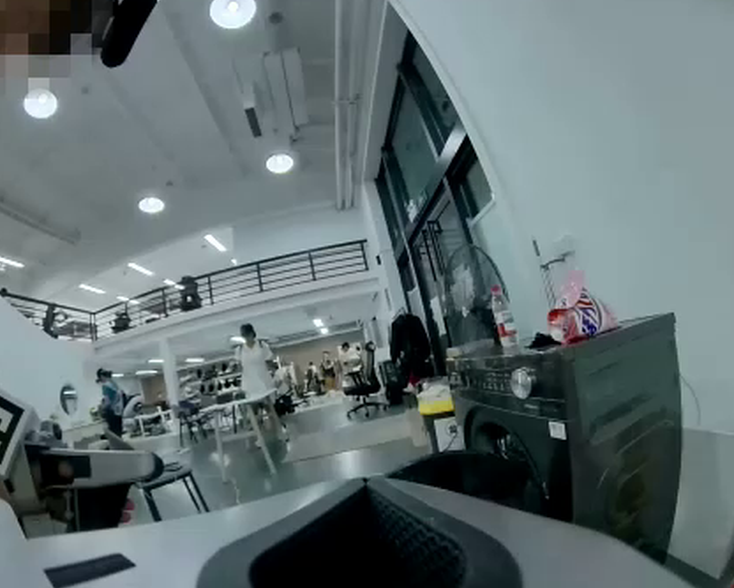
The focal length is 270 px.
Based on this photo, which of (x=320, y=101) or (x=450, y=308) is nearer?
(x=450, y=308)

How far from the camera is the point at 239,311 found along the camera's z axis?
5.593 m

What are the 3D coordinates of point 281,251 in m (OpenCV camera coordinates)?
(-2.012, -1.036, 6.225)

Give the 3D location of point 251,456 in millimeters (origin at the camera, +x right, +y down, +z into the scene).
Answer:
(-1394, 1865, 2609)

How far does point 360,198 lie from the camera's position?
20.431 feet

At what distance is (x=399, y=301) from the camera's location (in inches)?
200.64

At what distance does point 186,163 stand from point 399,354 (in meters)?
5.103

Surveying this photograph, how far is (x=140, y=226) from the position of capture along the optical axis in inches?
190.03

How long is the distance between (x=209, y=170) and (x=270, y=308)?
3.085 meters

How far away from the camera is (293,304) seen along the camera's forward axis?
5.796 metres

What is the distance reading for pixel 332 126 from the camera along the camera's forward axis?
4575mm

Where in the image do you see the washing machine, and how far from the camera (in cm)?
(590,399), 39.0 cm

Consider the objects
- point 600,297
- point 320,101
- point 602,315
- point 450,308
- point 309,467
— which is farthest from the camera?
point 320,101

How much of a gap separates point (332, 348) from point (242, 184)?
4147 mm

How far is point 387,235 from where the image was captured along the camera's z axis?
5.438 metres

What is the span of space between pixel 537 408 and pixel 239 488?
2421 mm

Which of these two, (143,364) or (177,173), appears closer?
(177,173)

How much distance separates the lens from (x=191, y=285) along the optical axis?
223.33 inches
